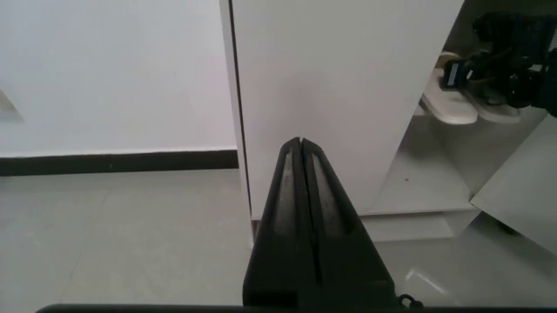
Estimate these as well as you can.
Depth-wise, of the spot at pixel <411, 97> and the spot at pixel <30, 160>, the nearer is the spot at pixel <411, 97>.
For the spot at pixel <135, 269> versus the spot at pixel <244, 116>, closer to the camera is the spot at pixel <244, 116>.
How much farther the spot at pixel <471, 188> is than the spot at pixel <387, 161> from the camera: 18 centimetres.
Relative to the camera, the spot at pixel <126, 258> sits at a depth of 69 centimetres.
